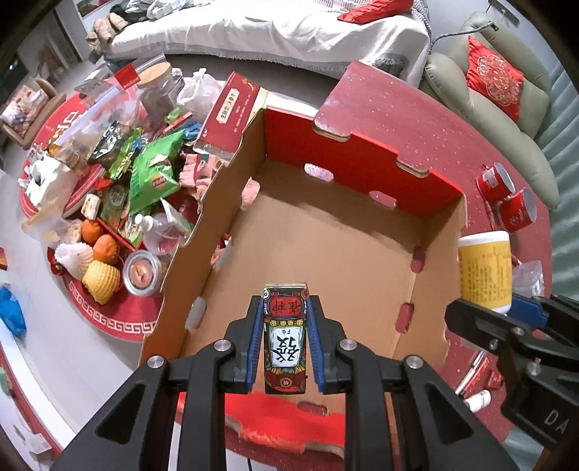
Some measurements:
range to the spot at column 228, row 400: 6.4 in
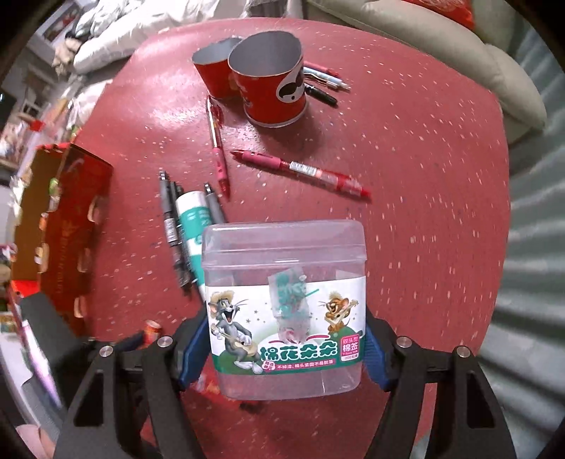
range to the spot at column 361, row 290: 3.5 in
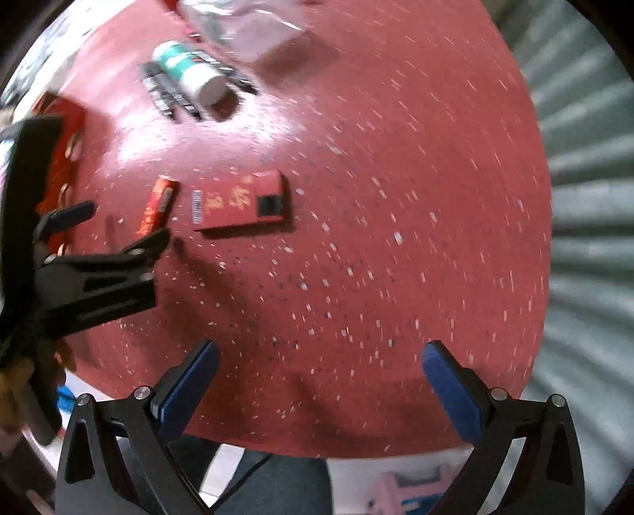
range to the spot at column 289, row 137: 6.2 in
